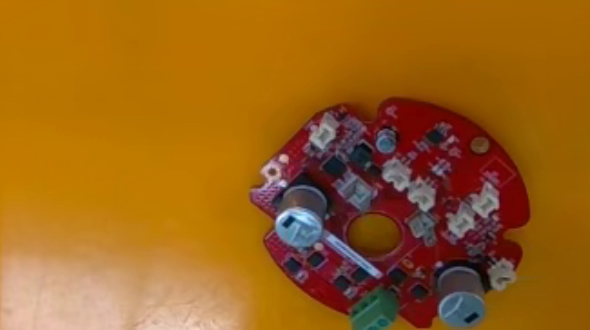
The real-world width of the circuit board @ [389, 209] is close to 8.9 centimeters.
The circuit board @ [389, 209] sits 24.5 centimeters from the camera.
